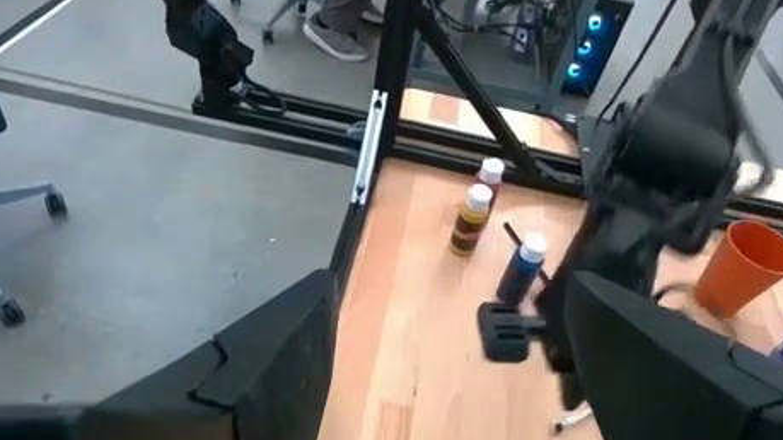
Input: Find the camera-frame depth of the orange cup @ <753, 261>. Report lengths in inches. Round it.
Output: About 24 in.
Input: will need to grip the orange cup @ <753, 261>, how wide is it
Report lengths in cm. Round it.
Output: About 7 cm.
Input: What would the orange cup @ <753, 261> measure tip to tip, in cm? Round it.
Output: About 12 cm.
